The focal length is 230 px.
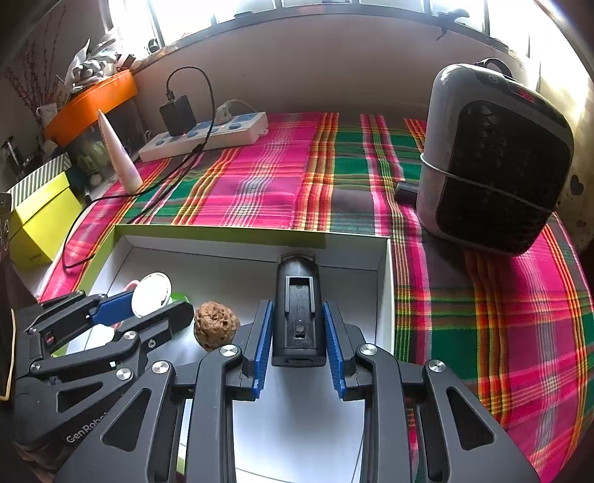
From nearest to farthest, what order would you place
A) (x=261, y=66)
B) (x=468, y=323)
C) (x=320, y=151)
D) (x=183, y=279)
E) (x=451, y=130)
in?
(x=451, y=130) < (x=468, y=323) < (x=183, y=279) < (x=320, y=151) < (x=261, y=66)

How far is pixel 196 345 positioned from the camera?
0.132 metres

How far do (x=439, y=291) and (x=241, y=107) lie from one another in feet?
1.332

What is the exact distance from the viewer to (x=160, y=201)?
249 mm

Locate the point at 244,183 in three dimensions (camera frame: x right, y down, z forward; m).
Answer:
(-0.055, -0.070, 0.234)

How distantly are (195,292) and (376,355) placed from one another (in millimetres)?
134

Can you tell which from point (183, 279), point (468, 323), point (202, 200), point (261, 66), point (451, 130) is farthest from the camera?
point (261, 66)

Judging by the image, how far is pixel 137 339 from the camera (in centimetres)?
8.6

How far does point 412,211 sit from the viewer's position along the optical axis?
7.13 inches

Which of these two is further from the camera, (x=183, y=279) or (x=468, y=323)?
(x=183, y=279)

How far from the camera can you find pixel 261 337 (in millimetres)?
89

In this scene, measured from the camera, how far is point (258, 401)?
0.354 ft

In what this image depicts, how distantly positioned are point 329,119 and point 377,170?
0.556 feet

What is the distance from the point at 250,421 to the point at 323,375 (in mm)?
51

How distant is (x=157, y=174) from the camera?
30.6cm

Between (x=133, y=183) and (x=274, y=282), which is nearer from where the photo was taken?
(x=274, y=282)

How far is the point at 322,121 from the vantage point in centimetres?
32.4

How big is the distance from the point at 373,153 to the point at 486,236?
0.557 ft

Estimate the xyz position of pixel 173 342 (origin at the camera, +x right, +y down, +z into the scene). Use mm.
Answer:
(-86, 66, 135)

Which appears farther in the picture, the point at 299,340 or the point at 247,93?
the point at 247,93

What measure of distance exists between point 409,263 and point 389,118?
0.295m

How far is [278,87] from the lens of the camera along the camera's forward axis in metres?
0.363

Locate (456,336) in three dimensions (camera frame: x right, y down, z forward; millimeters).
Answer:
(103, 55, 112)
